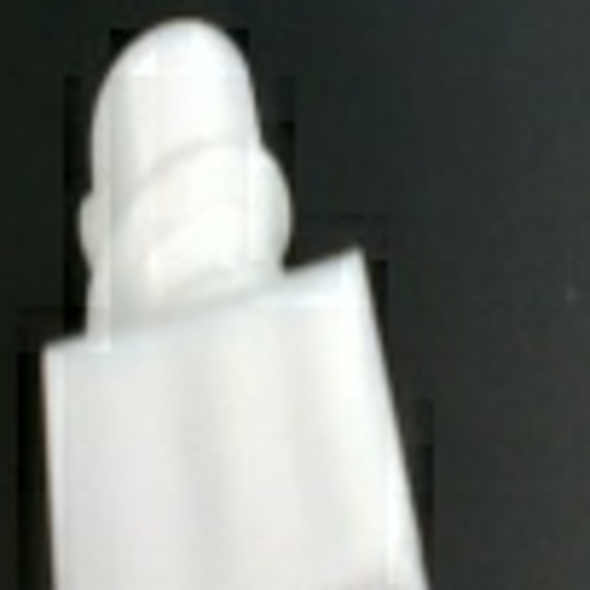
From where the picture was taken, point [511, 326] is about 12.4 centimeters away.
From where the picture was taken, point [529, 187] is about 13.1 centimeters away.
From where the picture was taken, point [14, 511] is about 11.2 centimeters away.
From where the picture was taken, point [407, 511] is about 8.0 centimeters away.
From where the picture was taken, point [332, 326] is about 8.5 centimeters away.
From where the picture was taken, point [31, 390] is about 11.8 centimeters away.
